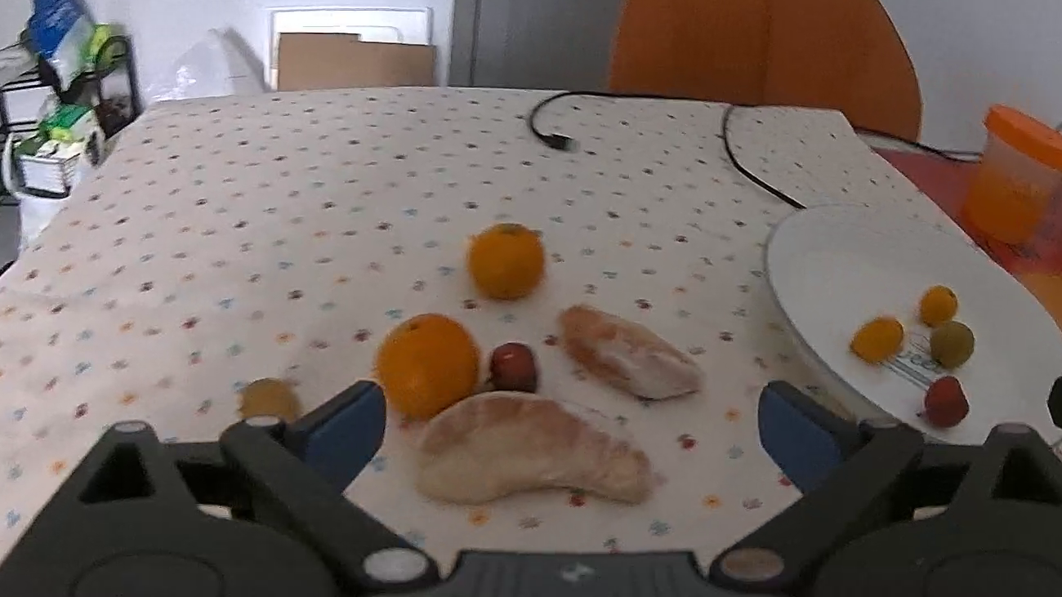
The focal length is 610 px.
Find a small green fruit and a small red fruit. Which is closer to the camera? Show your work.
Small green fruit: at (270, 399), depth: about 20.3 cm
Small red fruit: at (512, 367), depth: about 23.9 cm
Compare the depths: 20.3 < 23.9
Closer: small green fruit
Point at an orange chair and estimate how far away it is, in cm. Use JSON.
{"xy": [761, 24], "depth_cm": 77.4}
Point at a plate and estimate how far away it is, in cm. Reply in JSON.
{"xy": [827, 253], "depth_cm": 34.3}
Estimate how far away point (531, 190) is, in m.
0.396
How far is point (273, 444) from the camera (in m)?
0.088
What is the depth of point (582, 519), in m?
0.206
